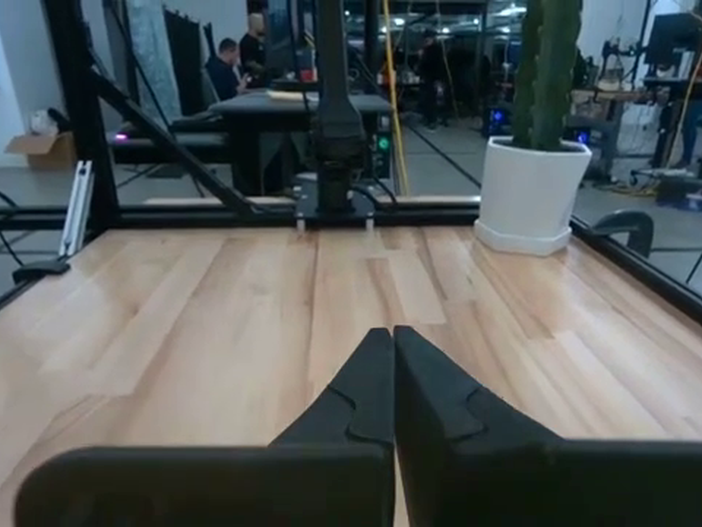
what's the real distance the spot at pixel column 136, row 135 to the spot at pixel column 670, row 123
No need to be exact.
Somewhere around 189 in.

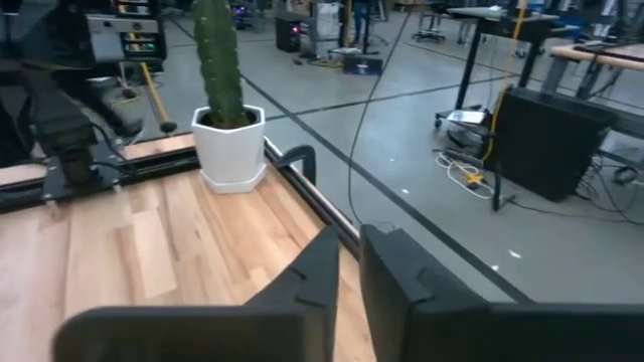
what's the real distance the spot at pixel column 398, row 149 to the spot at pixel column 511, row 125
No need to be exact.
Somewhere around 33 in.

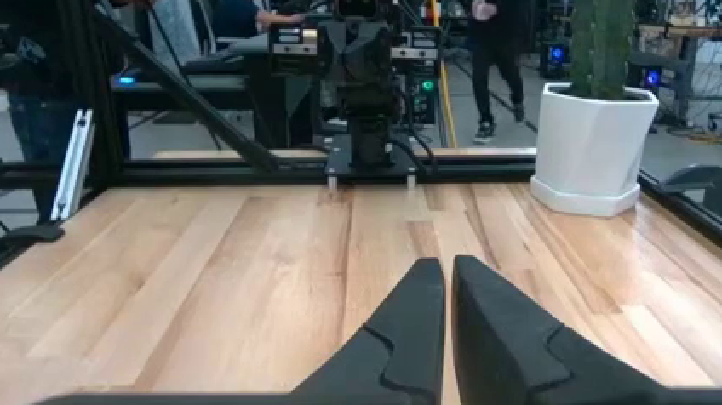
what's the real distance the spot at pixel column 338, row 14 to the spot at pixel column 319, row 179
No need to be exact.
Somewhere around 10 in.

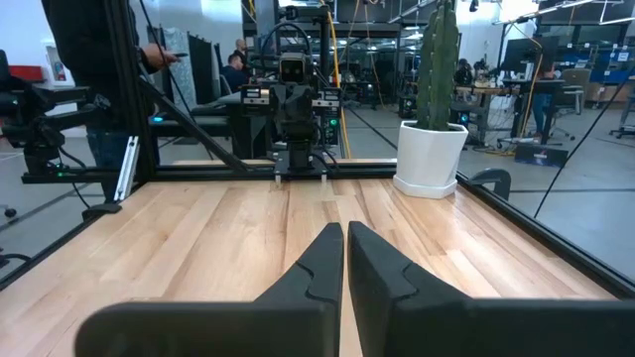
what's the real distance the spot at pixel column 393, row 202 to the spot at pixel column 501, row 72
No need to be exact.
Somewhere around 213 in.

